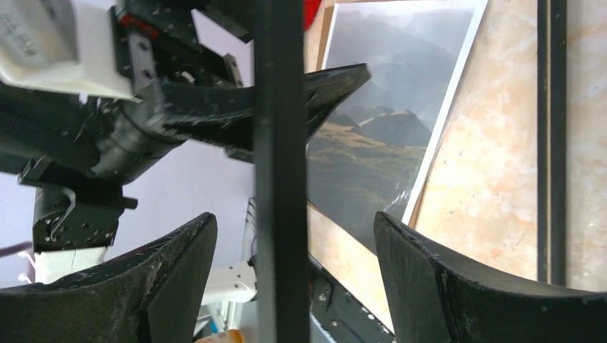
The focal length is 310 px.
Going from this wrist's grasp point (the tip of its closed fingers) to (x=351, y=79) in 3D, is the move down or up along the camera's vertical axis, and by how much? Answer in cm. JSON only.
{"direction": "up", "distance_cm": 7.5}

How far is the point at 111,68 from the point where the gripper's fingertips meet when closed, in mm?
119

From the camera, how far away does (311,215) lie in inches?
26.69

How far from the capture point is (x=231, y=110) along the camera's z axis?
0.154 m

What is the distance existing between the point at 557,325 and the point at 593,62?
370 mm

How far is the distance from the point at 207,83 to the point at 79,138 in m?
0.092

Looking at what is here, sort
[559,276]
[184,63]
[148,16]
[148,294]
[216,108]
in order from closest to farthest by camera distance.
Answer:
[148,294]
[216,108]
[148,16]
[184,63]
[559,276]

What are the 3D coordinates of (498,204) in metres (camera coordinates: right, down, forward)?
(0.233, 0.037, 0.368)

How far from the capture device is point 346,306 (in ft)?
1.920

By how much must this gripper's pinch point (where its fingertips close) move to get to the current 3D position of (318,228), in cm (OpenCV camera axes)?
(3.4, 9.6, 50.8)

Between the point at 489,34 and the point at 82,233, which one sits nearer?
the point at 82,233

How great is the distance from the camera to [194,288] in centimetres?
11.5

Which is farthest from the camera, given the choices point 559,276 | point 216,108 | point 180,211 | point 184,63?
point 180,211

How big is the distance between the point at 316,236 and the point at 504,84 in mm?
440

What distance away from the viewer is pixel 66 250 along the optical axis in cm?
25.5

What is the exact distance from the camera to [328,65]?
2.011 feet

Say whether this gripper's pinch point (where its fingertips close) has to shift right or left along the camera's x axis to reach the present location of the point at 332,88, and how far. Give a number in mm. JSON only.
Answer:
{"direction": "right", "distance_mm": 21}

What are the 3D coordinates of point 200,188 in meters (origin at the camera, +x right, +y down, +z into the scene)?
(-0.277, 0.039, 0.831)

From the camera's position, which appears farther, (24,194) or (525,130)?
(24,194)

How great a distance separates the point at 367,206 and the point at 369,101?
7.14 inches

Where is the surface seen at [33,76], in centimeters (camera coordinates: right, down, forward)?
(-11.5, -4.1, 13.1)

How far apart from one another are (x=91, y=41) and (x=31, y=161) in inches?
4.32

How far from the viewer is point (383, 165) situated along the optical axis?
507 mm

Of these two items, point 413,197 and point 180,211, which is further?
point 180,211

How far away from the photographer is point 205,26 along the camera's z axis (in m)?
0.695

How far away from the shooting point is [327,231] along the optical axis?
24.95 inches

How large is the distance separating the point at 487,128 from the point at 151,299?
1.332 ft
